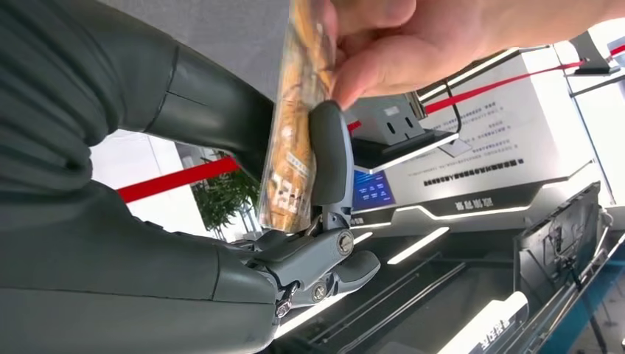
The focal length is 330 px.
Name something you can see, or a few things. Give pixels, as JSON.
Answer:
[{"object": "card", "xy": [295, 118]}]

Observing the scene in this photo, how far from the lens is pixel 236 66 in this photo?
7.672ft
